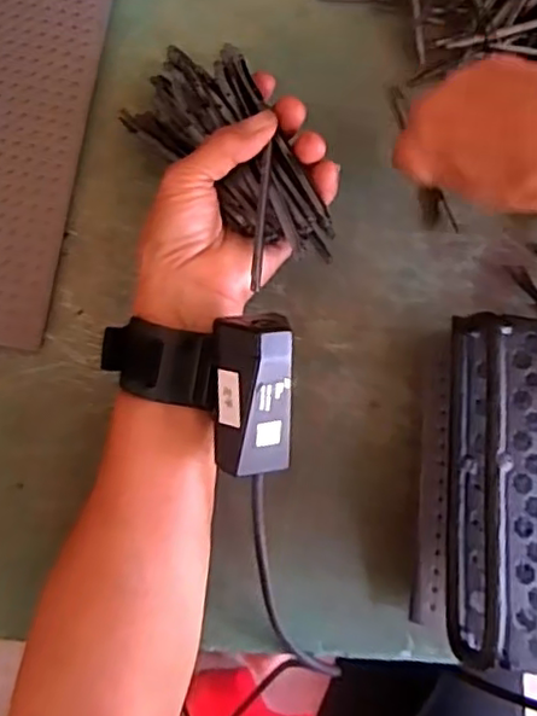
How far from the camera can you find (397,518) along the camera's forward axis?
41.0 cm

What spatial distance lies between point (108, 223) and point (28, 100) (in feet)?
0.280

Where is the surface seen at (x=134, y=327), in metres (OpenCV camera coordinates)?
(-0.067, -0.016, 0.345)

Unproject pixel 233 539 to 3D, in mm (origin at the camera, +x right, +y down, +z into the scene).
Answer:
(-21, 91, 392)

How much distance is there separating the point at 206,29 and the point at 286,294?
0.562 ft

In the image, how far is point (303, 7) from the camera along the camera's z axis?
1.402 ft

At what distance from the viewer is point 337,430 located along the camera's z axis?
1.327 feet

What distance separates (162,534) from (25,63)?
0.878 ft

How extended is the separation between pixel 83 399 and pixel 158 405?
0.222ft

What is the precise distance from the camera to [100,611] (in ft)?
1.081

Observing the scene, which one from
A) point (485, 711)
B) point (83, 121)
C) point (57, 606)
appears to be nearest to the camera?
point (57, 606)

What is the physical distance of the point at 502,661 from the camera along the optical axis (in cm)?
32.5

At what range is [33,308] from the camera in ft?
1.235

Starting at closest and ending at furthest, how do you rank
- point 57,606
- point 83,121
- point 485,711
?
point 57,606 < point 83,121 < point 485,711

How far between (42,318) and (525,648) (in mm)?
266

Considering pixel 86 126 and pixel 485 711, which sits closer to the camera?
pixel 86 126

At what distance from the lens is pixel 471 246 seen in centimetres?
42.8

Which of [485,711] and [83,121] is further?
[485,711]

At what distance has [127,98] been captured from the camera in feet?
1.296

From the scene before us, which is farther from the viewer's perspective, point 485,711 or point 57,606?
point 485,711

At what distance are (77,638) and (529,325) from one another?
0.246 m

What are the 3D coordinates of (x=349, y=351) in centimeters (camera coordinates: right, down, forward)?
(4.2, -0.6, 41.2)

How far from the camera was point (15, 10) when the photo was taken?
374mm
